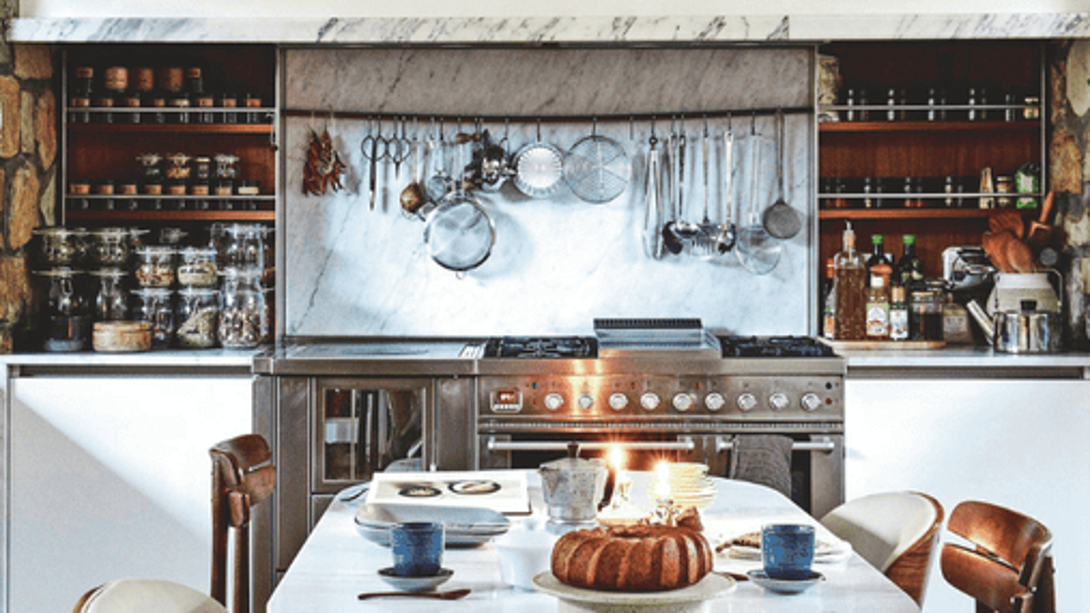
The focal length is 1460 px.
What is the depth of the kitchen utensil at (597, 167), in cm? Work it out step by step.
Edges: (572, 146), (622, 192)
Actual size ≈ 21.6 cm
Size in pixels = √((622 - 572)² + (192 - 146)²) = 68 px
Distance = focal length · actual size / size in pixels = 1460 · 21.6 / 68 = 463.8 cm
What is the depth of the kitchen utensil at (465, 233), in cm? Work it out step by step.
Edges: (461, 196), (461, 271)
Actual size ≈ 23.7 cm
Size in pixels = 271 - 196 = 75 px
Distance = focal length · actual size / size in pixels = 1460 · 23.7 / 75 = 461.4 cm
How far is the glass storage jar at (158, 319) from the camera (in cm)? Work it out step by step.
Edges: (153, 287), (155, 349)
Actual size ≈ 18.9 cm
Size in pixels = √((155 - 153)² + (349 - 287)²) = 62 px
Distance = focal length · actual size / size in pixels = 1460 · 18.9 / 62 = 445.1 cm
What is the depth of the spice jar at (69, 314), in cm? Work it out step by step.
Edges: (65, 266), (65, 352)
Actual size ≈ 25.2 cm
Size in pixels = 352 - 266 = 86 px
Distance = focal length · actual size / size in pixels = 1460 · 25.2 / 86 = 427.8 cm
